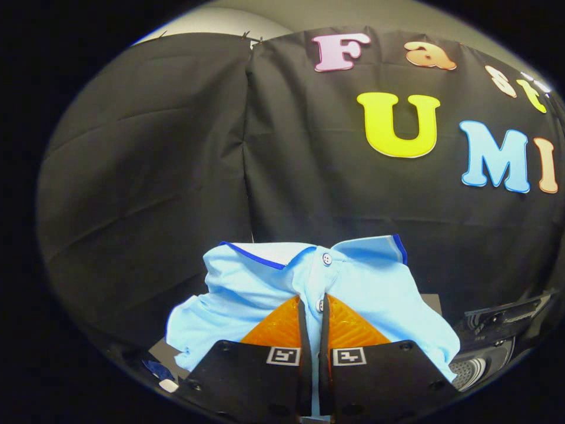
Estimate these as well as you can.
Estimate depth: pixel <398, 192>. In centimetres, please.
The distance between the lens and pixel <398, 192> is 59.0 centimetres.
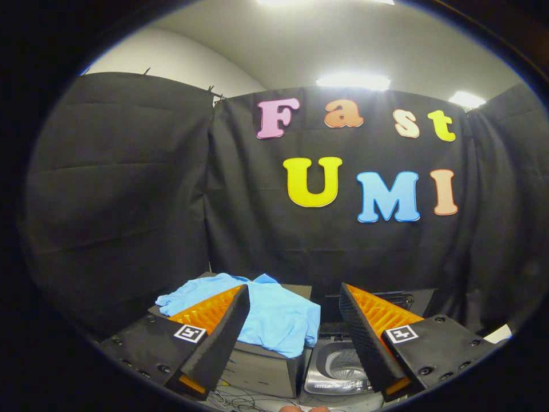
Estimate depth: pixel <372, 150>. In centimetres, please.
The distance between the lens and pixel <372, 150> is 84.3 centimetres.
